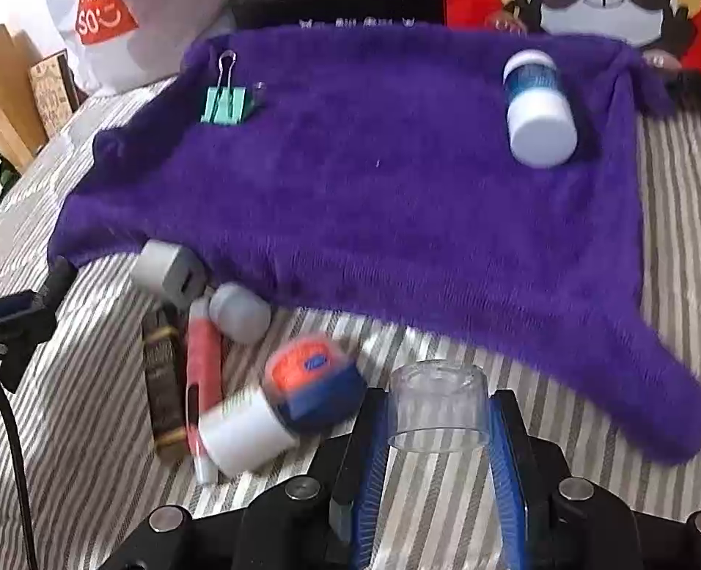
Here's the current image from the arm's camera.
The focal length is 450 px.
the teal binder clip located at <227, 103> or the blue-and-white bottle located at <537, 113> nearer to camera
Between the blue-and-white bottle located at <537, 113> and the teal binder clip located at <227, 103>, the nearer to the camera turns out to be the blue-and-white bottle.
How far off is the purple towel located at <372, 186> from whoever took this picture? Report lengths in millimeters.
The estimated depth of the purple towel located at <372, 186> from the camera is 243 mm.
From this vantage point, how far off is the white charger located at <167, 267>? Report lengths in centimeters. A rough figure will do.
The distance from the camera to the white charger located at <167, 267> is 22 cm.
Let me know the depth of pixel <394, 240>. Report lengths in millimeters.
Looking through the camera, pixel <394, 240> is about 219 mm away.
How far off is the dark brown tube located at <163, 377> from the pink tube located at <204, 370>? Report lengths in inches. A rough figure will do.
As the crow flies, the pink tube located at <204, 370> to the dark brown tube located at <163, 377> is 1 in.
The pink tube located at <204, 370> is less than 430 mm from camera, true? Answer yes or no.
Yes
